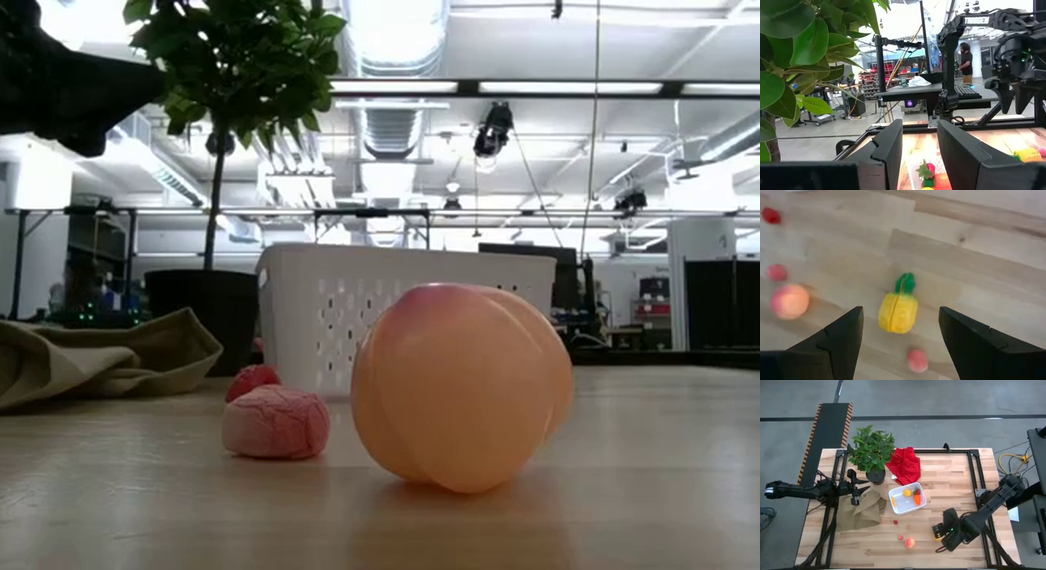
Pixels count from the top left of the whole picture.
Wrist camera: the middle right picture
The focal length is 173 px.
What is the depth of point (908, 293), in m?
0.223
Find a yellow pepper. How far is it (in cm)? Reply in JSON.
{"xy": [898, 311], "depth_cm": 20.6}
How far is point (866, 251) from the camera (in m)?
0.253
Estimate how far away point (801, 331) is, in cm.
28.4
